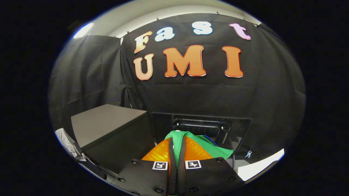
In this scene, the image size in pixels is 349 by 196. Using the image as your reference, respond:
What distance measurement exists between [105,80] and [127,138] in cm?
108.1

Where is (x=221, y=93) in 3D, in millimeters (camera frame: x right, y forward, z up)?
(387, 693, 78)

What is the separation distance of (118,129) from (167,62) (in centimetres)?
78.5

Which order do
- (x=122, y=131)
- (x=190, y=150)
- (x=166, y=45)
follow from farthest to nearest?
(x=166, y=45), (x=122, y=131), (x=190, y=150)

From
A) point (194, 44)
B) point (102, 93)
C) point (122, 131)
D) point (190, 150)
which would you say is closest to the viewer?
point (190, 150)

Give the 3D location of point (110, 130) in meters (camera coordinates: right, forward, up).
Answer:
(-0.203, 0.207, -0.101)

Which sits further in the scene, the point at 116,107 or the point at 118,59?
the point at 118,59

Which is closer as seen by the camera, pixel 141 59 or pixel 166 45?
pixel 166 45

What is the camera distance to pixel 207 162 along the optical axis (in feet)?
0.20

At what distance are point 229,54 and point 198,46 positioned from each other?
0.29 metres

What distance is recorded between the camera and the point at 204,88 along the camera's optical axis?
2.439ft

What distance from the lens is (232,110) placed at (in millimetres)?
693

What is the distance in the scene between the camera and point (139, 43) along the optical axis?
2.794 feet

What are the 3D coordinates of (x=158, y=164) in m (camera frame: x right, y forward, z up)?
(-0.017, 0.061, -0.066)

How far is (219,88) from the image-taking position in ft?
2.26

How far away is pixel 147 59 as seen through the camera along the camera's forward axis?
0.87 m

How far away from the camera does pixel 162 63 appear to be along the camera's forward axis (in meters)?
0.82

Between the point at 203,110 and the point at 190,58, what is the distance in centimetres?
55.5

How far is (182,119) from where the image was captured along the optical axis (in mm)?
332

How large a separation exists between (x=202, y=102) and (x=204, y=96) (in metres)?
0.07

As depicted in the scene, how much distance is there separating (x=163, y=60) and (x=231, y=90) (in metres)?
0.72

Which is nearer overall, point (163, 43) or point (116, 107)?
point (116, 107)

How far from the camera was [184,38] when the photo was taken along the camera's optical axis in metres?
0.66
